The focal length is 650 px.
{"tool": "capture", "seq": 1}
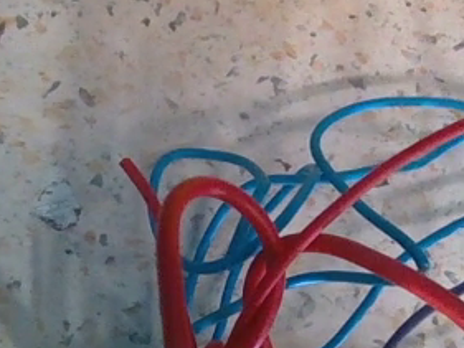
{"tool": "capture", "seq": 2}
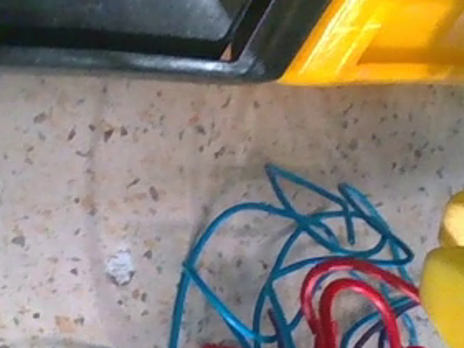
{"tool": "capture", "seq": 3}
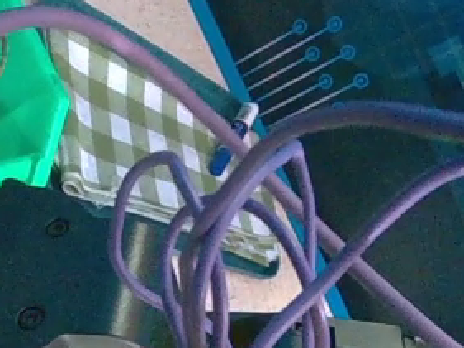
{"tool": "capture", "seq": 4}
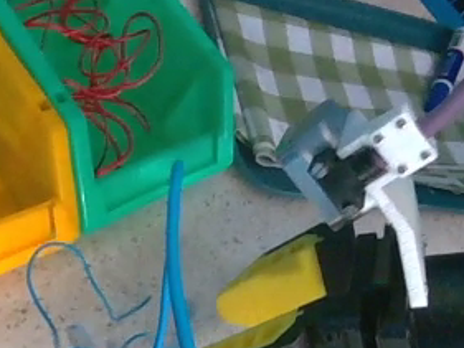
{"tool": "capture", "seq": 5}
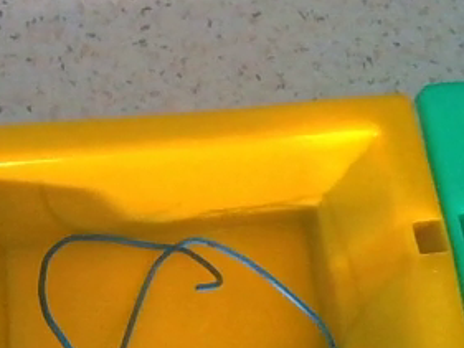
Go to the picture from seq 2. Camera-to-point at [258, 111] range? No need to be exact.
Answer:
Estimated at 177 mm.
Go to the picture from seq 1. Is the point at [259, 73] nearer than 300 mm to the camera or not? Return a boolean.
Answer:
true
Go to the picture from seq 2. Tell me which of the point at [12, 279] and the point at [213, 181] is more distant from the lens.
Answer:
The point at [213, 181] lies farther out.
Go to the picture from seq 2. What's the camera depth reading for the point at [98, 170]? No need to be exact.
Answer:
150 mm from the camera.
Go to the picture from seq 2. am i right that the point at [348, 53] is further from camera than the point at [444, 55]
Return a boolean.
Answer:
false
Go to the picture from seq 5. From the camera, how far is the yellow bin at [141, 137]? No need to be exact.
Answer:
Roughly 140 mm.
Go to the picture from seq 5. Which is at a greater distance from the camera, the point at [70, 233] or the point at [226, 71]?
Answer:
The point at [226, 71].
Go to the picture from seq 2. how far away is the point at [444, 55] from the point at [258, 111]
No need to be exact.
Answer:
Roughly 49 mm.
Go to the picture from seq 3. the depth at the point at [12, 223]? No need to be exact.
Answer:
I'd say 167 mm.
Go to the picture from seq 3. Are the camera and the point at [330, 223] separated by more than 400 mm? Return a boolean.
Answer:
true
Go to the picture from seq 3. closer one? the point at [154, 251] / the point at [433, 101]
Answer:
Closer: the point at [154, 251]
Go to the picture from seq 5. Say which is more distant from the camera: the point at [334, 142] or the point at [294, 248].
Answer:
The point at [294, 248] is the more distant one.
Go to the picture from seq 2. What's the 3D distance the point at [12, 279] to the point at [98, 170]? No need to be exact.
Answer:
I get 32 mm.
